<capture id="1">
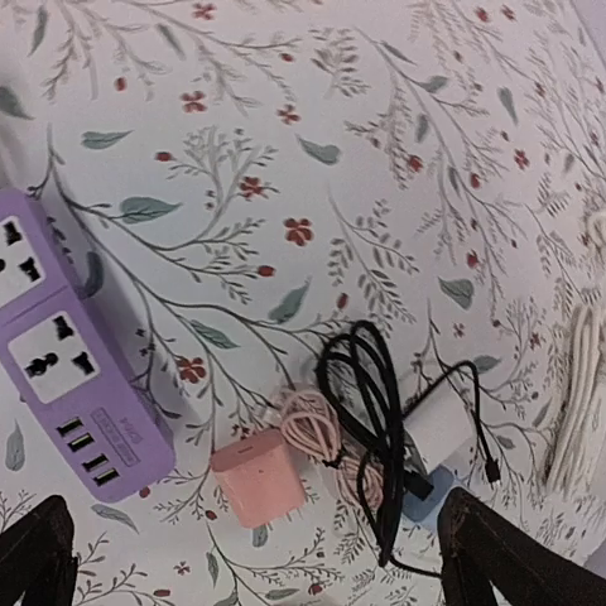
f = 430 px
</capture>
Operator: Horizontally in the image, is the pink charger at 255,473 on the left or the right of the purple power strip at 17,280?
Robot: right
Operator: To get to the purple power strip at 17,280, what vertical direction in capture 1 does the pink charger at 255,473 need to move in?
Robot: up
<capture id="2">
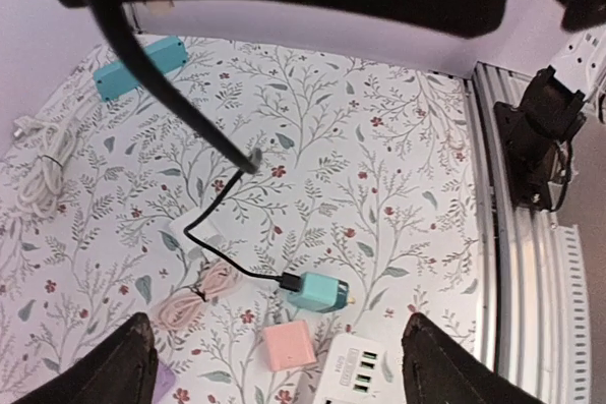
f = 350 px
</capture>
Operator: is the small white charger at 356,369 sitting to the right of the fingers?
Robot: Yes.
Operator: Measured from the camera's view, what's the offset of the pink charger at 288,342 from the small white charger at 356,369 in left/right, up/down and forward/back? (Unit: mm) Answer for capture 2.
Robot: left: 59, then up: 19, then forward: 22
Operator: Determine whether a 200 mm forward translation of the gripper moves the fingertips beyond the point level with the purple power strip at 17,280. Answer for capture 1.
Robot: Yes.
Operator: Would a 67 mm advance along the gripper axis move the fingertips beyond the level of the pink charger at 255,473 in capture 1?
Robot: No.
